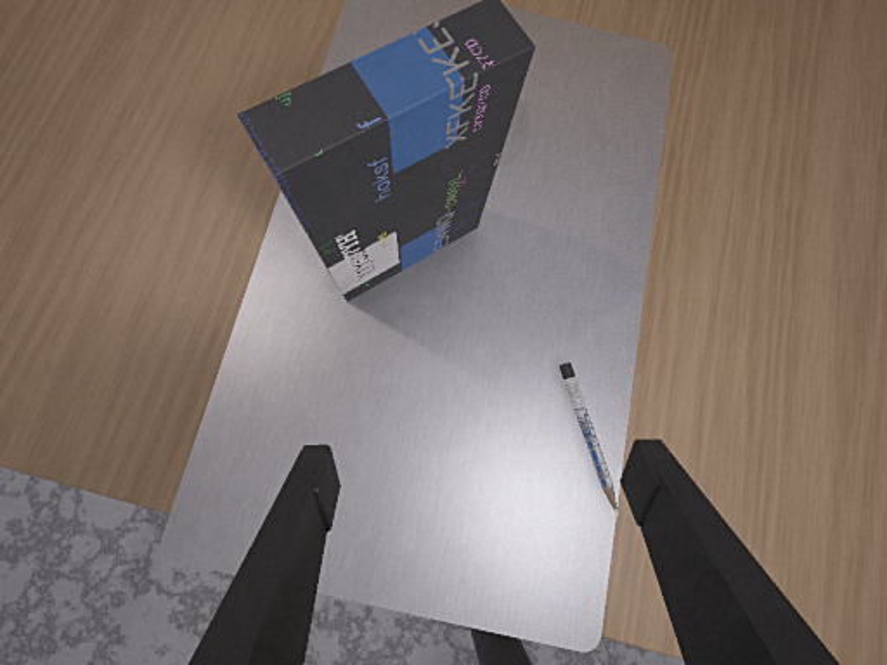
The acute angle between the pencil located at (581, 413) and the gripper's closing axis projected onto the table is 75 degrees.
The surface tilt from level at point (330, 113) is 0 degrees.
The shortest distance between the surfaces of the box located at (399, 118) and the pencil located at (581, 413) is 0.14 m.
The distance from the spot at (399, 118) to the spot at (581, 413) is 0.27 m.
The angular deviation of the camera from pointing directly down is 12 degrees.
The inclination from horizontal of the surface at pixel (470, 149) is 90 degrees.
